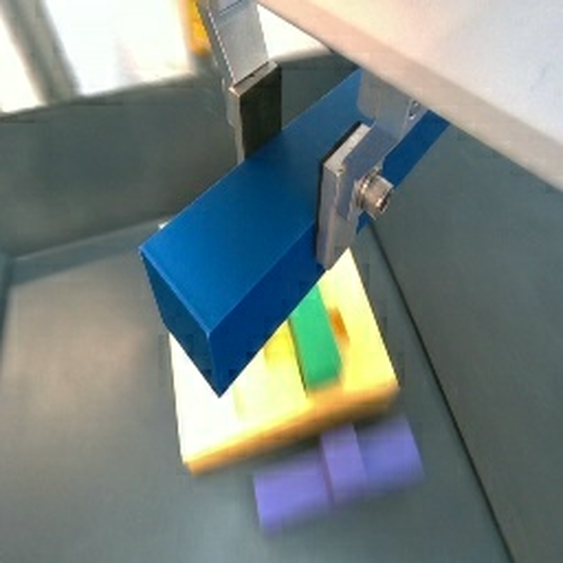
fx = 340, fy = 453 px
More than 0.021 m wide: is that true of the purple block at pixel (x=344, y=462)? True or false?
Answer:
true
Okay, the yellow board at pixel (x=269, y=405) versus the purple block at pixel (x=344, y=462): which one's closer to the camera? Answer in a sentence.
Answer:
The purple block is closer.
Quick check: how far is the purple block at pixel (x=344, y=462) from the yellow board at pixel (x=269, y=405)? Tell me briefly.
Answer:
~0.095 m
